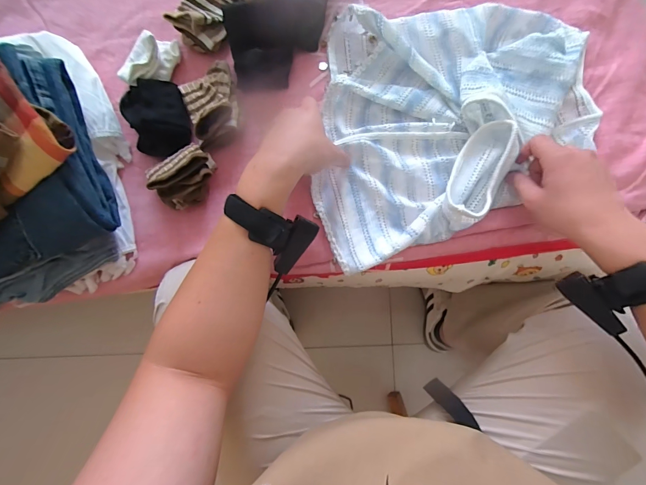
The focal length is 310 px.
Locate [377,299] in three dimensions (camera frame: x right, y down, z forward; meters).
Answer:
(0.160, 0.170, 0.932)

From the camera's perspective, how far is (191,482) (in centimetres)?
23.2

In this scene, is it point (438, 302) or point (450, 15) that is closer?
point (450, 15)

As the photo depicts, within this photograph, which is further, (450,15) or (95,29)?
(95,29)

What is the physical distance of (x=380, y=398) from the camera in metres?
0.90

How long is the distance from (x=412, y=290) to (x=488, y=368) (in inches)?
17.18

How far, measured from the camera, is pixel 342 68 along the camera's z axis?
48.3 cm

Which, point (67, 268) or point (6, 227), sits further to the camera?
point (67, 268)

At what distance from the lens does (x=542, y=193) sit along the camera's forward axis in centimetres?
37.1

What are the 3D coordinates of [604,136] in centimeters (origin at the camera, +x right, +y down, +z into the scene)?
(39.8, -14.9, 44.5)

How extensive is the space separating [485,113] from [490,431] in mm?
456

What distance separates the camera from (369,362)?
921mm

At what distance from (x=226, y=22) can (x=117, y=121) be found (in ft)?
0.70

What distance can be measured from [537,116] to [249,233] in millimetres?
420

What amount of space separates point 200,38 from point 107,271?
36.9cm

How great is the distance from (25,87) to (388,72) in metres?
0.46

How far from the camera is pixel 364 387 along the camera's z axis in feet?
2.98

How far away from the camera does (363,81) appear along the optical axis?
18.73 inches

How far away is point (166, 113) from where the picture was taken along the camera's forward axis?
455 mm

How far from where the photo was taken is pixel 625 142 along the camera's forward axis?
45.0cm

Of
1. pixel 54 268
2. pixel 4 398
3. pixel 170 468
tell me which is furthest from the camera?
pixel 4 398

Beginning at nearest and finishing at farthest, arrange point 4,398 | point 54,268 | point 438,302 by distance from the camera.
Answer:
point 54,268 < point 438,302 < point 4,398

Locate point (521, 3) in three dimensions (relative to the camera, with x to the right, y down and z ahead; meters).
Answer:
(0.303, -0.365, 0.481)
